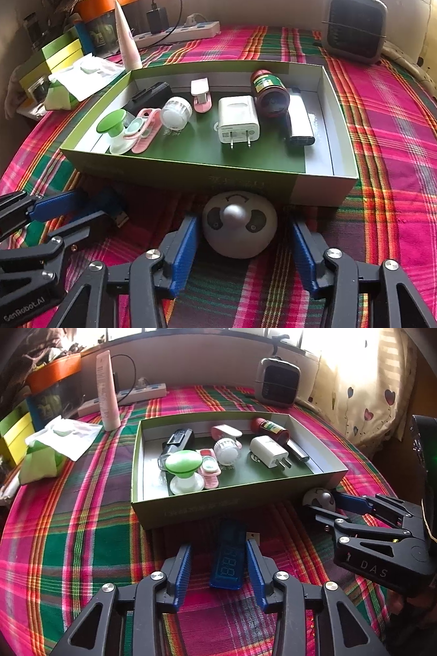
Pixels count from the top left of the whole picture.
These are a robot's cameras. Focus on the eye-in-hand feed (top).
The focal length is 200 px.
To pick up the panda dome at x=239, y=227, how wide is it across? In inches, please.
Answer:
1.7in.
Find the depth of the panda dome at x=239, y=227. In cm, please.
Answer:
10.6cm.
